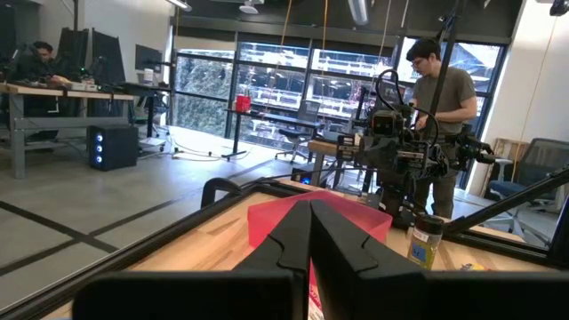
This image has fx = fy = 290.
The distance between the lens and the point at (534,237) is 2.85 metres.
The 3D distance between the point at (71,176) and the point at (368,19) comes to 4.27 metres.
The distance of the point at (534,237) from the point at (520,178) is about 0.73 metres.
The camera is separated from the point at (120,96) by 3.31 metres.
The additional distance from the camera to the point at (114,44), beyond the point at (342,256), is 3.41 metres.
